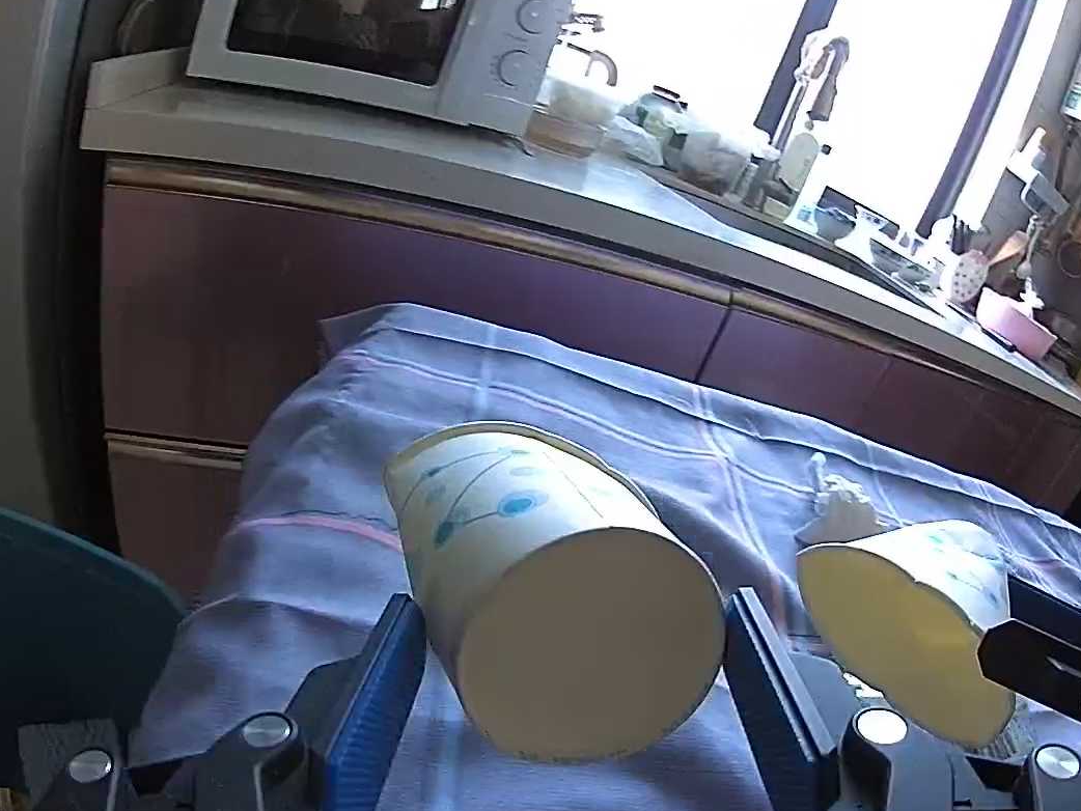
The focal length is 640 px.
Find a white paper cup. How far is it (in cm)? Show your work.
Pixel: (577, 631)
Endpoints: (427, 629), (678, 541)
Size in the image = sqrt((678 - 427)^2 + (629 - 541)^2) = 266 px
True size: about 4.6 cm
Distance = focal length * true size / size in the image = 640 * 4.6 / 266 = 11.1 cm
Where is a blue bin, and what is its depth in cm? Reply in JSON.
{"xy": [58, 635], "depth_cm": 25.1}
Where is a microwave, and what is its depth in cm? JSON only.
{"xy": [421, 17], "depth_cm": 62.2}
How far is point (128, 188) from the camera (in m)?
0.468
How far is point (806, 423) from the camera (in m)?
0.516
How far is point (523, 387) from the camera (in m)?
0.403
